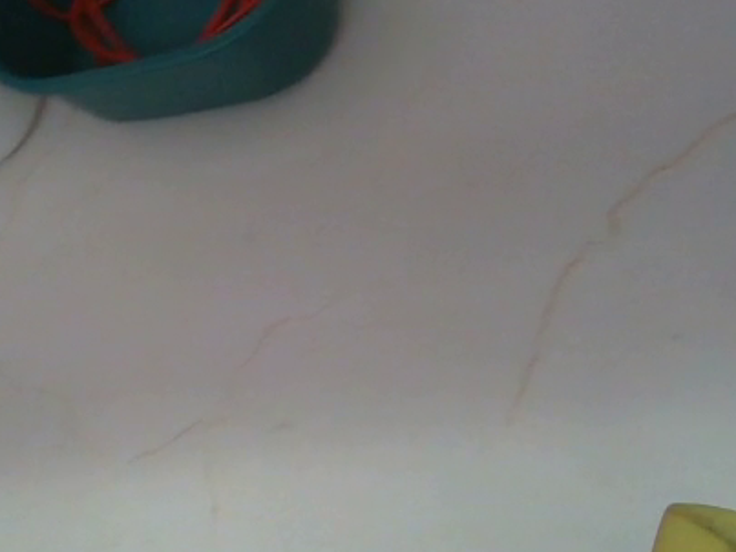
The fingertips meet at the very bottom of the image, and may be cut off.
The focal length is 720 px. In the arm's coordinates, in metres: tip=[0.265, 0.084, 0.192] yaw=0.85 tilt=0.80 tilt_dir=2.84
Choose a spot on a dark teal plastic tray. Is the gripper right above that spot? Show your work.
Dark teal plastic tray: at (183, 74)
Where the gripper would land: (487, 494)
Error right in the image ~ -0.099 m
Error up in the image ~ 0.158 m
Image right, in the arm's axes = (cos(yaw), sin(yaw)) = (cos(0.85), sin(0.85)) = (0.660, 0.751)
Image up, in the arm's axes = (-sin(yaw), cos(yaw)) = (-0.751, 0.660)
Move = error right * image right + error up * image up = -0.099 * (0.660, 0.751) + 0.158 * (-0.751, 0.660) = (-0.184, 0.030) m
Goal = tip + move = (0.265, 0.084) + (-0.184, 0.030) = (0.081, 0.114) m
Length of the move = sqrt((-0.184)**2 + 0.030**2) = 0.186 m
Lined up (within 0.02 m)? 0.186 >= 0.02, so no
